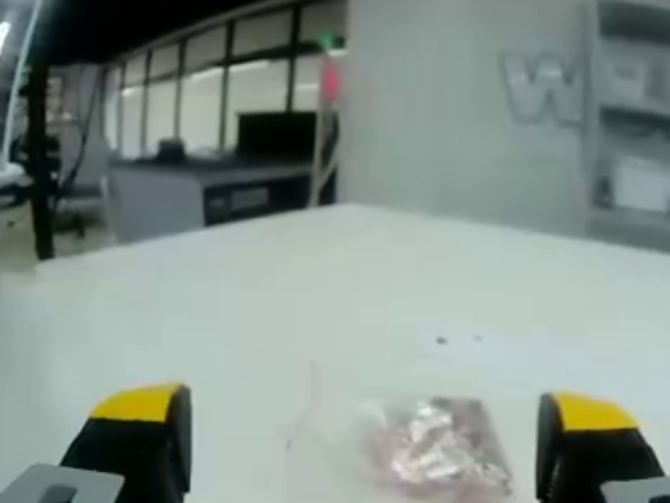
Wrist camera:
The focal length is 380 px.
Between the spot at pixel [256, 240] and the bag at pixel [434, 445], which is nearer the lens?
bag at pixel [434, 445]
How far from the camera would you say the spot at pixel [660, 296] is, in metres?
0.407
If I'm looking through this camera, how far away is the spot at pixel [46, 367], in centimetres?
22.9
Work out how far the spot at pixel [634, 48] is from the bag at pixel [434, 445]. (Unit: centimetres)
287.2
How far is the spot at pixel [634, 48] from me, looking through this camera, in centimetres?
172.0
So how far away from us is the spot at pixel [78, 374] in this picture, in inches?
9.1
